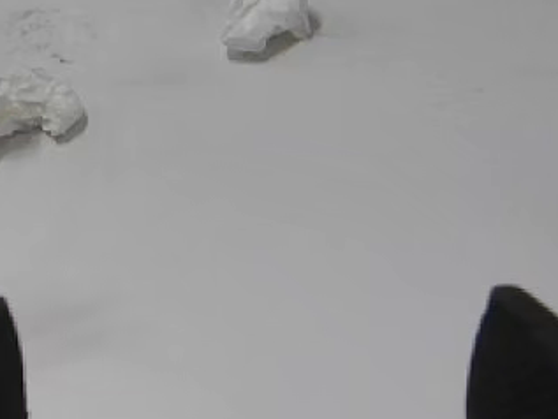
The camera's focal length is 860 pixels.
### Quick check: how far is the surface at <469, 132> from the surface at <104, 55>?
18.3 cm

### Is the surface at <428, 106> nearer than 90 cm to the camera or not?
yes

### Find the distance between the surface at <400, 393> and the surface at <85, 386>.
11.7 cm

